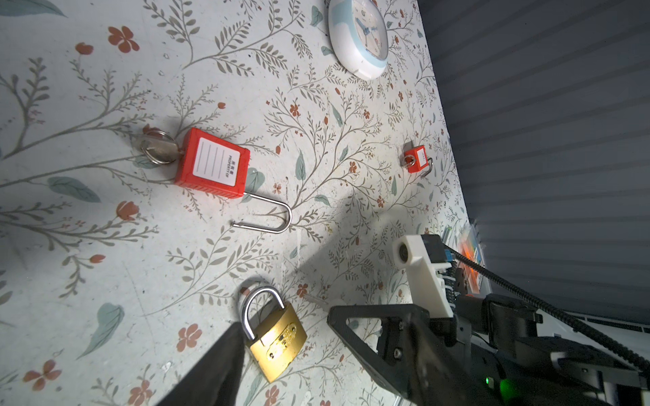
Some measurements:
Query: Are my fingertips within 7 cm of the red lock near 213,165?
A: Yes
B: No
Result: B
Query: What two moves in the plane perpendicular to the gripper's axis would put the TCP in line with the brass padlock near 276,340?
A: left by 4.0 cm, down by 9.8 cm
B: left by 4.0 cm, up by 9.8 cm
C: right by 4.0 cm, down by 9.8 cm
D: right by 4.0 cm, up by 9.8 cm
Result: A
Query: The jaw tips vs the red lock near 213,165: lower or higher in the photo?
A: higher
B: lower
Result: B
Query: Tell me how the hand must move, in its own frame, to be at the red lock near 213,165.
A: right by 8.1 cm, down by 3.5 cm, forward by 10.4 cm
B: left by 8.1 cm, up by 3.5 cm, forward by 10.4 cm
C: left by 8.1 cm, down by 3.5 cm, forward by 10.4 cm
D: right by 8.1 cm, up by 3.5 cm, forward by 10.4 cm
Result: B
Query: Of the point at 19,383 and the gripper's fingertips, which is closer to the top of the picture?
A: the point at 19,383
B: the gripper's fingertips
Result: B
